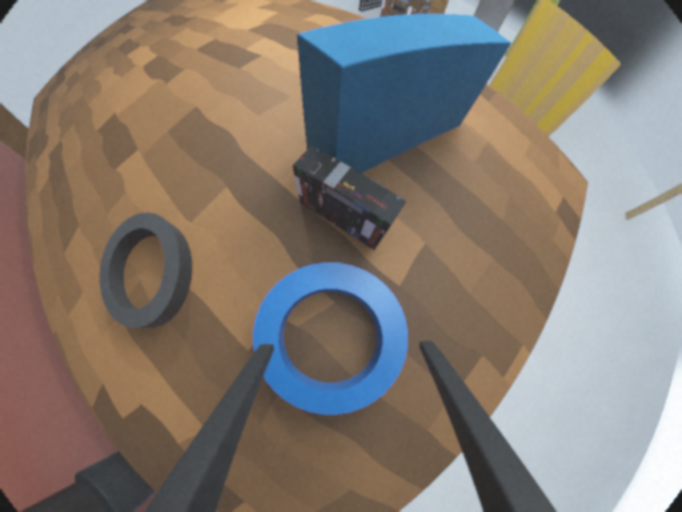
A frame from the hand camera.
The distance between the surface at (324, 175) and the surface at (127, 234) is 7.8 in.
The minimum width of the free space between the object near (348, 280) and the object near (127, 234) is 3.0 in.
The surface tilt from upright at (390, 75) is 0°.
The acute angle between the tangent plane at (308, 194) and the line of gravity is 0°.
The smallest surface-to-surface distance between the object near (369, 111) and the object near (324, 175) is 0.3 in.
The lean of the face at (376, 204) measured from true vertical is 89°.
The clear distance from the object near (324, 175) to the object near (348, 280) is 1.0 in.
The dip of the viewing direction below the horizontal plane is 76°.
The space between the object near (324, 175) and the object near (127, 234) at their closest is 4.4 in.
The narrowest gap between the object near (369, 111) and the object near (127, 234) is 5.7 in.
